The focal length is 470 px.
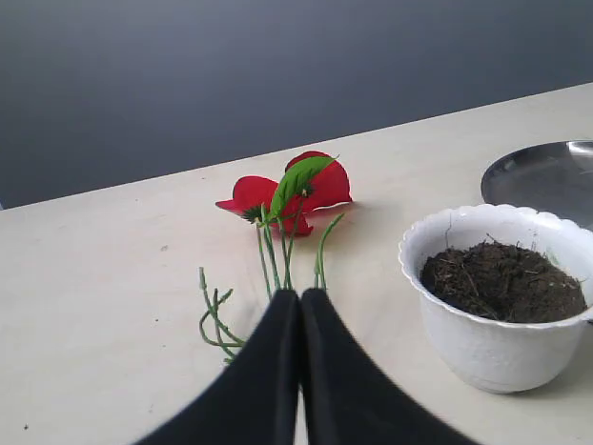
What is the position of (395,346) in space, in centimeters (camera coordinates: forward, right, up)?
(31.4, 6.5, -8.1)

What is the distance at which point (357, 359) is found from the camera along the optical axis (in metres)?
0.084

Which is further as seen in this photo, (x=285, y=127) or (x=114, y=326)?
(x=285, y=127)

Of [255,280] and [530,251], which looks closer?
[530,251]

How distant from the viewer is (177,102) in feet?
2.419

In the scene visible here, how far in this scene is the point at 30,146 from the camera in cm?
72.2

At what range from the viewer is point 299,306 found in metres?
0.105

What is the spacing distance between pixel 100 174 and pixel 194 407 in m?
0.770

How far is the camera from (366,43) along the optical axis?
0.755 meters

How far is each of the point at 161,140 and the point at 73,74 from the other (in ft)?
0.511

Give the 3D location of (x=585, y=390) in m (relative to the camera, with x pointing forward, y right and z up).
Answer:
(0.271, 0.162, -0.094)

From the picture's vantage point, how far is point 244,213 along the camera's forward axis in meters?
0.422

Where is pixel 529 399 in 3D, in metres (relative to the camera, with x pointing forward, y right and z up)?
(0.271, 0.130, -0.099)

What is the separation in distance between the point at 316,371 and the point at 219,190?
0.478 meters

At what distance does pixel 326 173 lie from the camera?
43.2cm

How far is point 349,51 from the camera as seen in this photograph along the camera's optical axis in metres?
0.756

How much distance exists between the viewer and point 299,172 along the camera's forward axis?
1.290 feet

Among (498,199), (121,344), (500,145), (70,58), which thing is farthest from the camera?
(70,58)

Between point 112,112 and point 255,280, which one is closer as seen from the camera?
point 255,280

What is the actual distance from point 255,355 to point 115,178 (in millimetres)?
758

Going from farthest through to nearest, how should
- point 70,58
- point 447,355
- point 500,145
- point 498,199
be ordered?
1. point 70,58
2. point 500,145
3. point 498,199
4. point 447,355

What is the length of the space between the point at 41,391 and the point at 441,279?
27.1cm

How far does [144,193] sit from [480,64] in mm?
615
